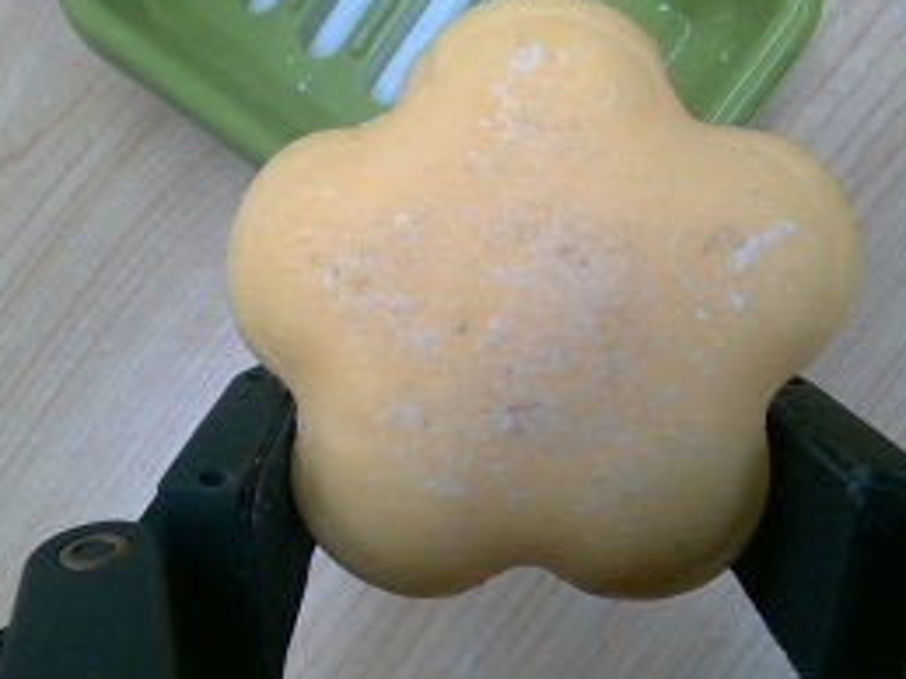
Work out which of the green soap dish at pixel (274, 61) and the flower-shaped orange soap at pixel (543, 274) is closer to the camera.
the flower-shaped orange soap

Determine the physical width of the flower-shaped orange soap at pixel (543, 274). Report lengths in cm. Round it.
approx. 5cm

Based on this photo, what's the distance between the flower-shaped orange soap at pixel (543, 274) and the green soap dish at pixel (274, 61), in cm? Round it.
approx. 13cm

